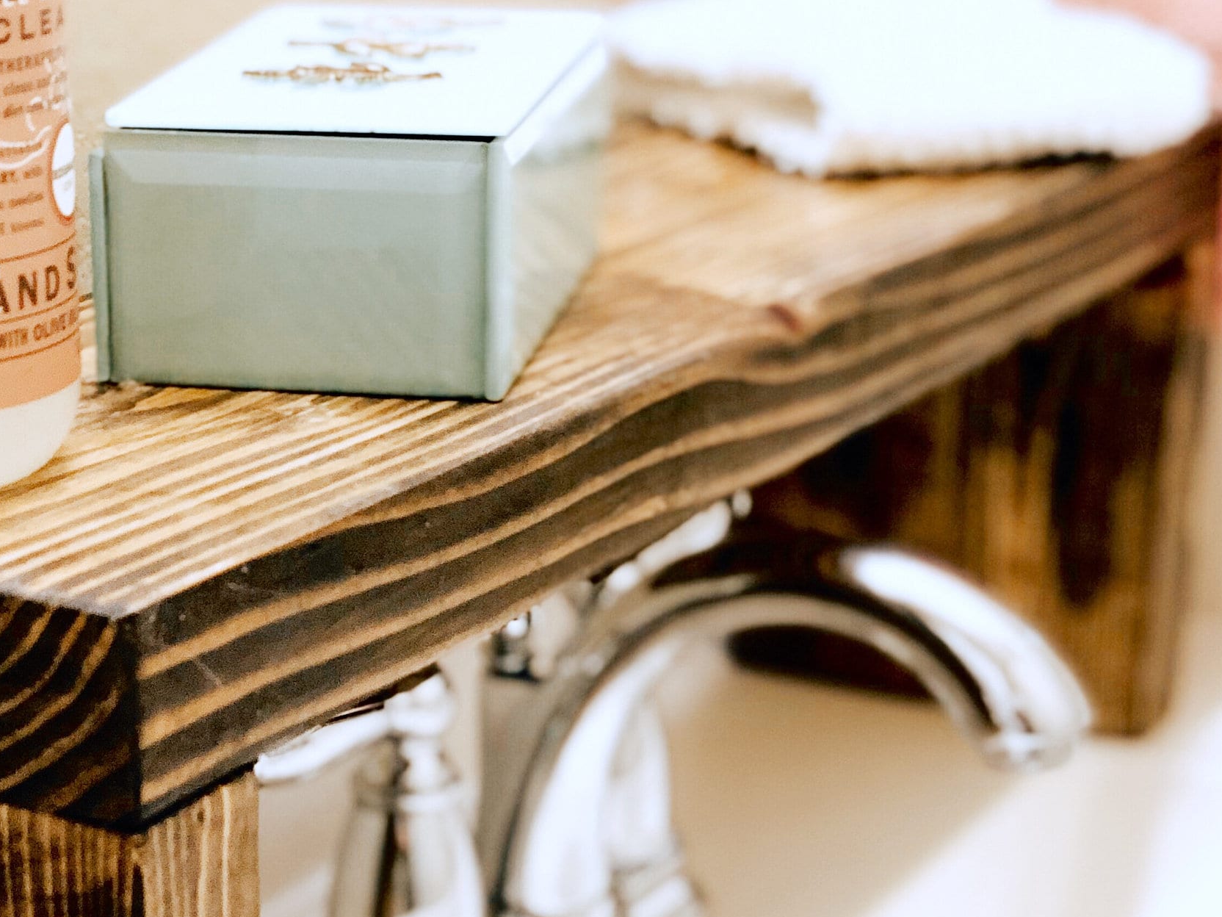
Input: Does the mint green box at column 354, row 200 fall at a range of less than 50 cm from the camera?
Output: no
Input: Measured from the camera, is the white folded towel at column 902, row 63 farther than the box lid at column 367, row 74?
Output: yes
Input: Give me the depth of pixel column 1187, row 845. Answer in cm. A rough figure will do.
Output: About 107 cm.
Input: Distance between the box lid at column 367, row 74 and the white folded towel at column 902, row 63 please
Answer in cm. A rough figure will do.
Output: 27 cm
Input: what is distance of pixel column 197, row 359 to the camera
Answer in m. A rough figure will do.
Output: I'd say 0.68 m.
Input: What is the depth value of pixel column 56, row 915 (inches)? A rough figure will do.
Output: Close to 24 in.
